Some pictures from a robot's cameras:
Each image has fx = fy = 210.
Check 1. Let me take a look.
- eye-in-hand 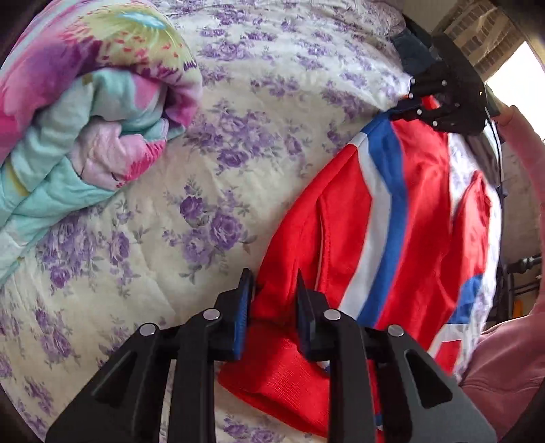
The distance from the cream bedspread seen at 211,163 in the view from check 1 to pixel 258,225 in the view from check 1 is 5.3 cm.
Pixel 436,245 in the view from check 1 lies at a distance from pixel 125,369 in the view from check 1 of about 27.9 cm.
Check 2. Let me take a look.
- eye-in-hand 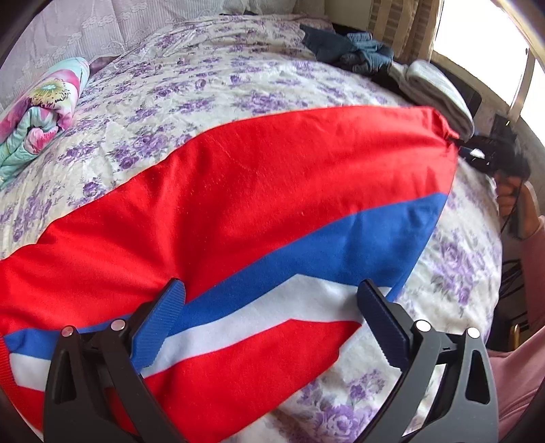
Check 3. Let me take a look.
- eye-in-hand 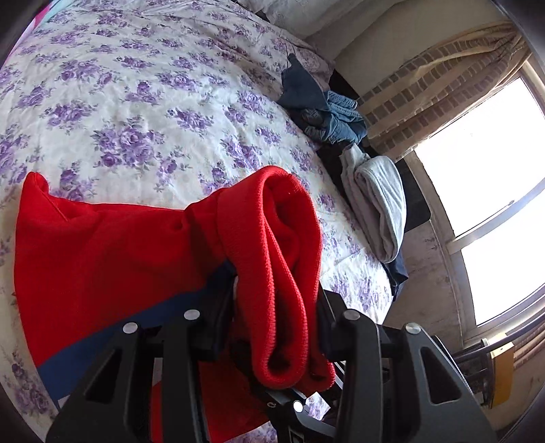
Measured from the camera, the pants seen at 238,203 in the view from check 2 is 12.3 cm away.
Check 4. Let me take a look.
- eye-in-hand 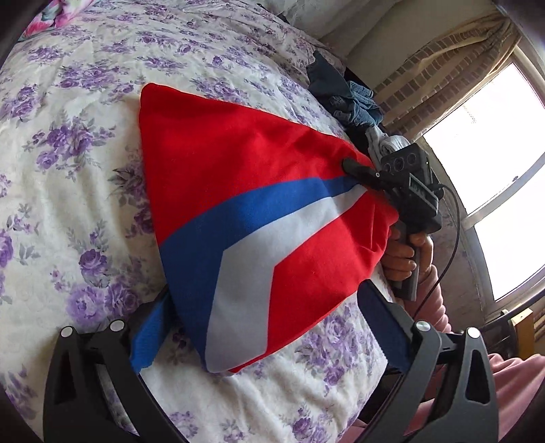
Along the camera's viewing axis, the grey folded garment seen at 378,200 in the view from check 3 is 39.5 cm out.
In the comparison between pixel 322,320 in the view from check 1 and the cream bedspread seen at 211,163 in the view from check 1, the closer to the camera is pixel 322,320 in the view from check 1.
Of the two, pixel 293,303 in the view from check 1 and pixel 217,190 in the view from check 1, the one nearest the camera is pixel 293,303 in the view from check 1.
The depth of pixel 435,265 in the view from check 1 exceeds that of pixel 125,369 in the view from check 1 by 12.8 cm.
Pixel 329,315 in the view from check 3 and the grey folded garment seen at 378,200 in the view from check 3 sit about 38.2 cm from each other.
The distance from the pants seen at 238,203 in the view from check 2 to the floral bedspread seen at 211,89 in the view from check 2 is 24.9 cm.
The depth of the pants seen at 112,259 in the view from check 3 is 10.9 cm.
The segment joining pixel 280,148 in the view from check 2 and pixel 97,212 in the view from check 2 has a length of 13.6 cm.
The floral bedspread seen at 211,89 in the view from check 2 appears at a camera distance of 26.3 cm.
